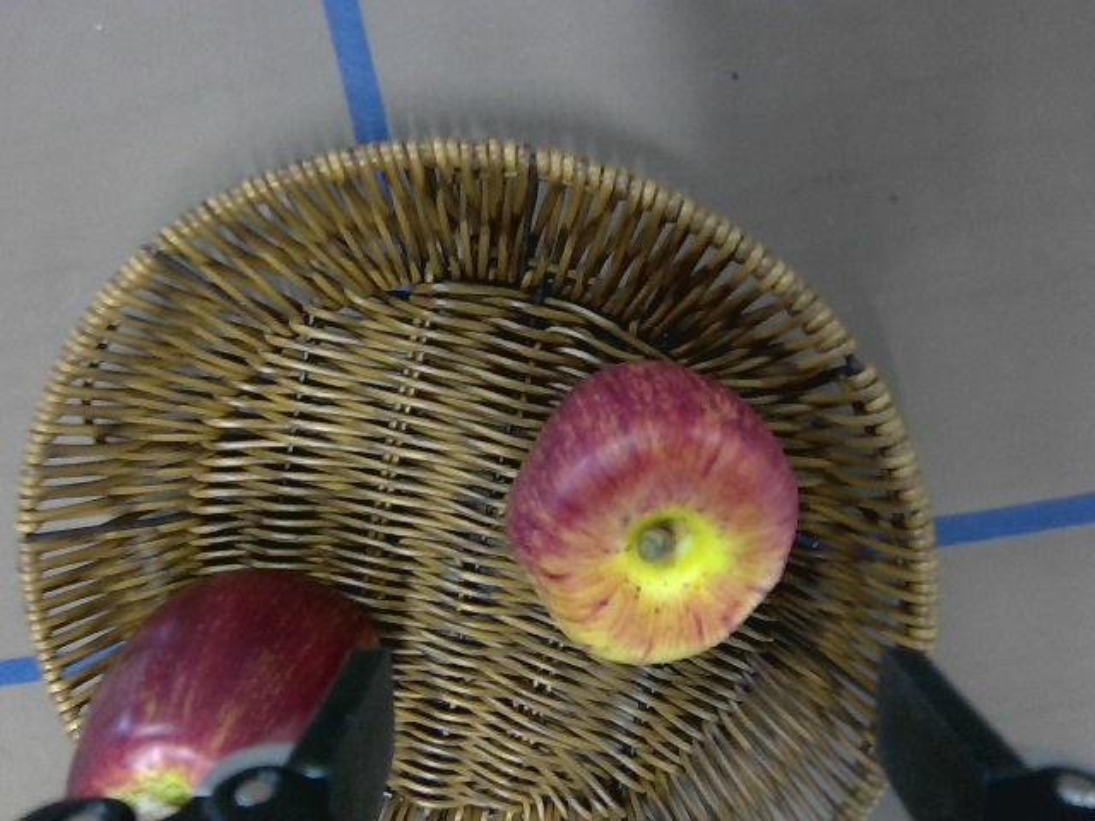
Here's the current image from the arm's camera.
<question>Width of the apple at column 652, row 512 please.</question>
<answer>Maybe 6.5 centimeters.</answer>
